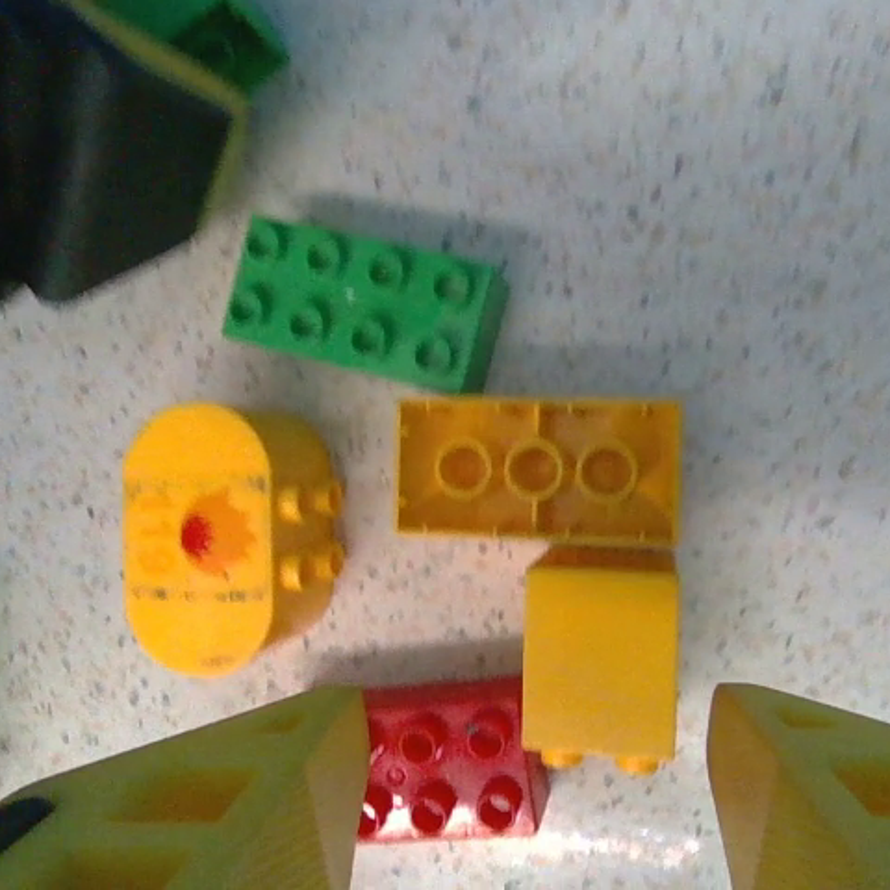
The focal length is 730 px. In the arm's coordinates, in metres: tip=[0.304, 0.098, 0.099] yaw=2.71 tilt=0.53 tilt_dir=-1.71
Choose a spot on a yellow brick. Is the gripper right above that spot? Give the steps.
Yellow brick: at (601, 640)
Going straight down, the gripper lands at: (581, 634)
Gap right in the picture ≈ 0.004 m
Gap up in the picture ≈ -0.001 m
Picture right, in the arm's axes = (cos(yaw), sin(yaw)) = (cos(2.71), sin(2.71)) = (-0.908, 0.418)
Picture up, in the arm's axes = (-sin(yaw), cos(yaw)) = (-0.418, -0.908)
Move = gap right · picture right + gap up · picture up = 0.004 · (-0.908, 0.418) + (-0.001) · (-0.418, -0.908) = (-0.003, 0.003) m
Goal = tip + move = (0.304, 0.098) + (-0.003, 0.003) = (0.301, 0.101) m
Distance to move = √((-0.003)² + 0.003²) = 0.004 m
Lined up (within 0.02 m)? 0.004 < 0.02, so yes
